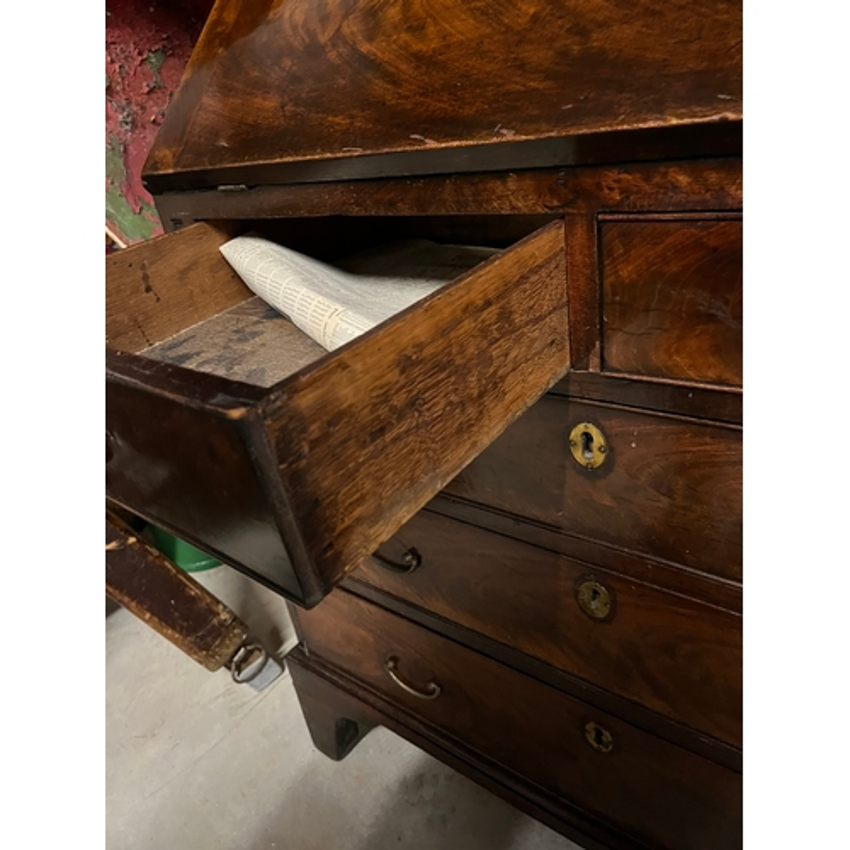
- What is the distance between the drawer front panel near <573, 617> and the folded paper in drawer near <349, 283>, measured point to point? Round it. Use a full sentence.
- The segment joining the drawer front panel near <573, 617> and the folded paper in drawer near <349, 283> has a length of 0.52 meters.
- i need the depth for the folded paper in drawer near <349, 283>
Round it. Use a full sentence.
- The camera sees the folded paper in drawer near <349, 283> at a depth of 1.17 meters.
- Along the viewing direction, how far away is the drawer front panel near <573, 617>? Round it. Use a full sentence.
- In this image, the depth of the drawer front panel near <573, 617> is roughly 1.22 meters.
